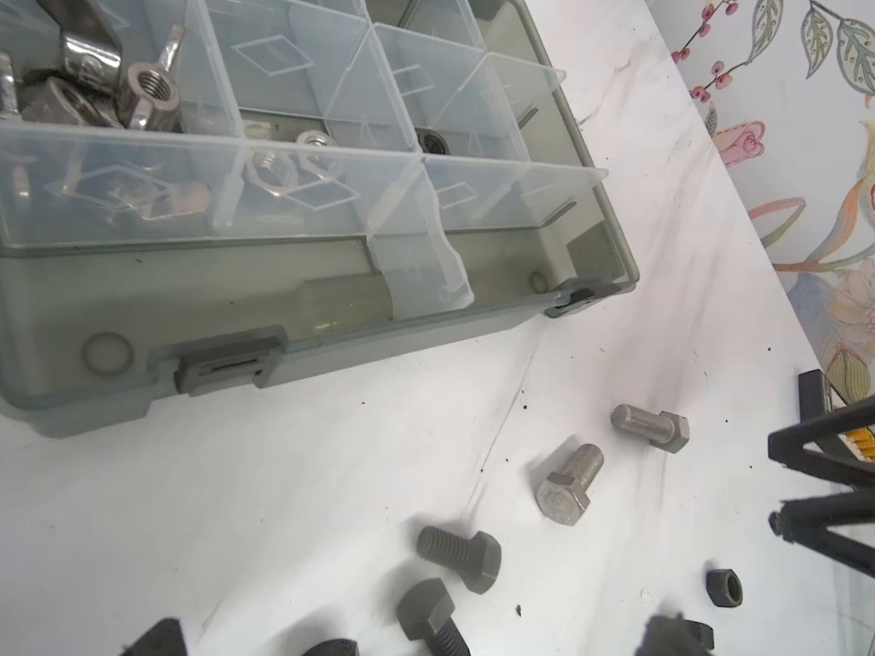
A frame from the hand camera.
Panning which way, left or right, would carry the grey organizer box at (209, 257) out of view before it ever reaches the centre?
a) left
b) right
b
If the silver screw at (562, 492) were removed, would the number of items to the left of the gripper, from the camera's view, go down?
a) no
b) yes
a
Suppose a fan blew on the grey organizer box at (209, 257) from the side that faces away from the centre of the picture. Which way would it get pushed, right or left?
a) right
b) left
a
